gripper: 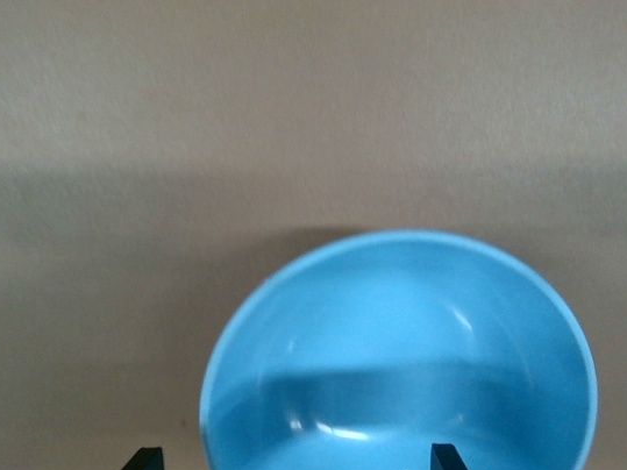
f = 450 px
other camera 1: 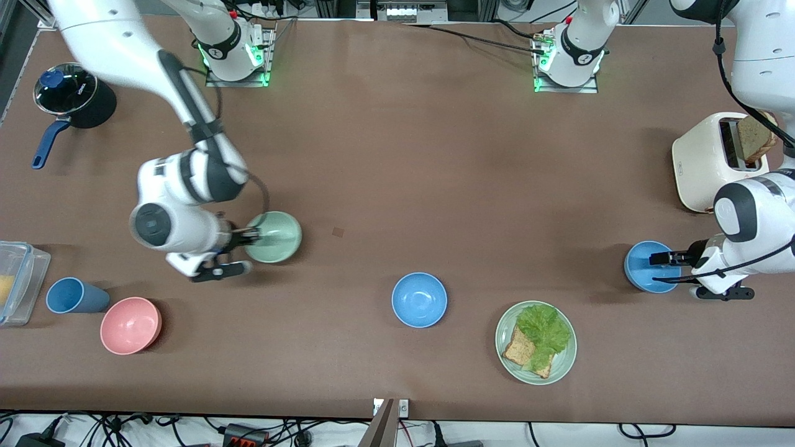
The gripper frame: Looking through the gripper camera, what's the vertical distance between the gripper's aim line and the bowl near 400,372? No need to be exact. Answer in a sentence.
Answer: The up/down move of the end effector in its own frame that lines it up with the bowl near 400,372 is 2 centimeters up.
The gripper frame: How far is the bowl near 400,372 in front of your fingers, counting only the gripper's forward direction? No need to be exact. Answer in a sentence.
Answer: Looking down the gripper's axis, the fingertips are behind the bowl near 400,372 by 4 centimeters.
